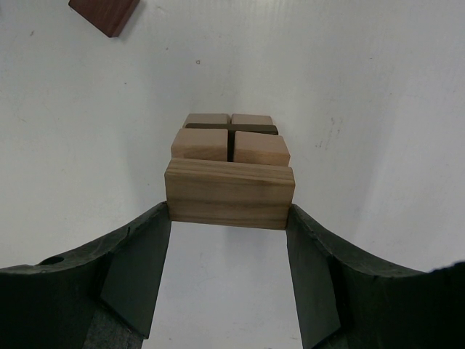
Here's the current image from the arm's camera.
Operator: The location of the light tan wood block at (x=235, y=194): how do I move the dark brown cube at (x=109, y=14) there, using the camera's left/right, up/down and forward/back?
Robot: 7.8 cm to the right, 10.7 cm down, 3.5 cm back.
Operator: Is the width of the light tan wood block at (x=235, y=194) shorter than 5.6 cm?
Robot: Yes.
